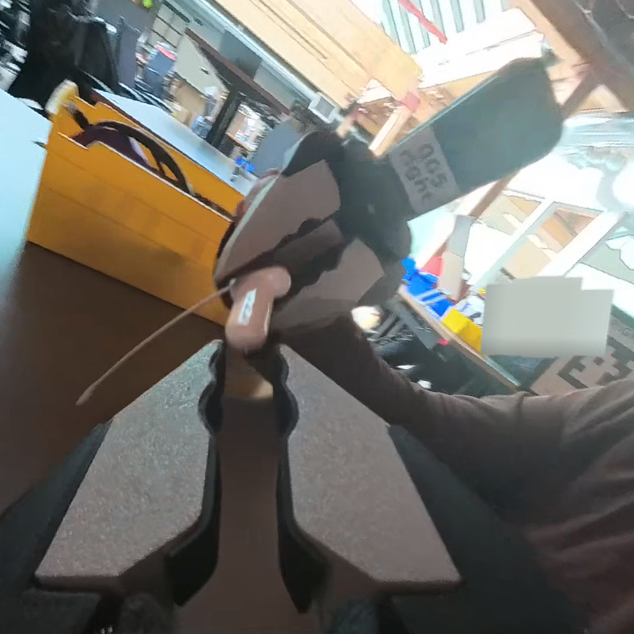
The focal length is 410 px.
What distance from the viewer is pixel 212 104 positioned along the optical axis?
524.8 cm

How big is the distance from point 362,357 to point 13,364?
29.4 centimetres

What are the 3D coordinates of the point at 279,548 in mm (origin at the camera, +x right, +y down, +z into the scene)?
(-7, 45, 72)

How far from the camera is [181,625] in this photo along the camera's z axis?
0.490ft

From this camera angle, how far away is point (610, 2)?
406.3cm

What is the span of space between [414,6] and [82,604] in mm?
6770

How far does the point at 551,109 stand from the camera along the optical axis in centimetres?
21.9

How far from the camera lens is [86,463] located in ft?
0.242

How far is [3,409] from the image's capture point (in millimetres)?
179

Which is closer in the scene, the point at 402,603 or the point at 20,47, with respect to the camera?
the point at 402,603

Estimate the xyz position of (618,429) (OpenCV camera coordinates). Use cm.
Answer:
(26.0, 10.6, 40.0)

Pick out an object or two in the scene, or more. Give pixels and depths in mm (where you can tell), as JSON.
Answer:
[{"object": "yellow box", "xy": [122, 211], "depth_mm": 340}, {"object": "small pale plug", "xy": [250, 313], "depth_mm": 144}, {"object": "thin white cable", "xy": [134, 351]}]

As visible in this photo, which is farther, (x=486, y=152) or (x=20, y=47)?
(x=20, y=47)

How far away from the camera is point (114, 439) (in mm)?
81

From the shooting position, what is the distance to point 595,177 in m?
4.999

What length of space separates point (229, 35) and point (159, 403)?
11.891ft

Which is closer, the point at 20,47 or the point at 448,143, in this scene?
the point at 448,143

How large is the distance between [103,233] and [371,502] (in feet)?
1.148
